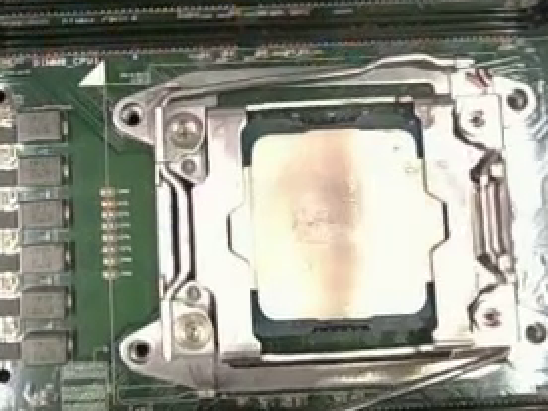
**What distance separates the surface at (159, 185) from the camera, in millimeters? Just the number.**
186

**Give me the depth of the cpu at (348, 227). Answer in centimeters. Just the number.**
18.6

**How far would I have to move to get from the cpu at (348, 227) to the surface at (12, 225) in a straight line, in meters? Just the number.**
0.079

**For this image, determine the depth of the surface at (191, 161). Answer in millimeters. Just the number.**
187

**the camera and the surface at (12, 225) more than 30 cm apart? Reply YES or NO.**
NO.

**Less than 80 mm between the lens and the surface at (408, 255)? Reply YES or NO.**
NO.

